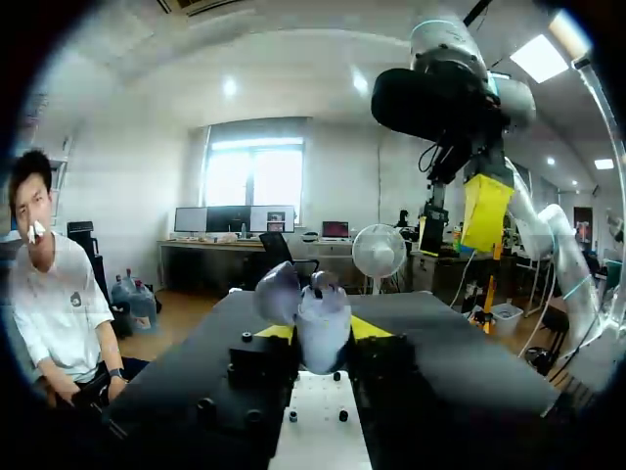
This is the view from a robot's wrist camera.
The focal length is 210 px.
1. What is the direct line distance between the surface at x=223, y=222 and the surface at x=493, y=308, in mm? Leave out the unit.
2851
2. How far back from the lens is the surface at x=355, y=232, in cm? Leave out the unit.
275.8
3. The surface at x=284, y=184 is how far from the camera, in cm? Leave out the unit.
284.9
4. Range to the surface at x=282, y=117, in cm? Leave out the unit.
272.0
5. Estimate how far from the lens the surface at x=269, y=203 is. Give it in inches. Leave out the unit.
112.7
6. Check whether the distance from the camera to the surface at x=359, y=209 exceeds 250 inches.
No.
